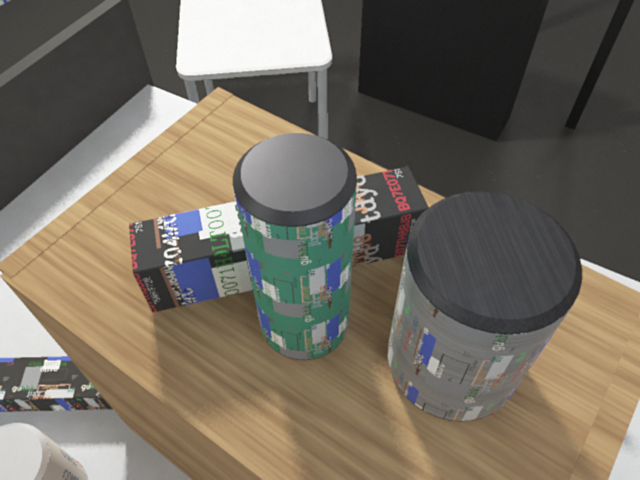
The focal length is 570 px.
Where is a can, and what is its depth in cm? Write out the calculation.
Position in the image: (478, 301)
Edges: (405, 257), (541, 350)
Size in pixels = sqrt((541 - 405)**2 + (350 - 257)**2) = 165 px
True size ~ 7.2 cm
Depth = focal length * true size / size in pixels = 570 * 7.2 / 165 = 24.9 cm
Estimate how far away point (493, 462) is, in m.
0.297
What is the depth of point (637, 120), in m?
2.116
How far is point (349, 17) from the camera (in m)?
2.535
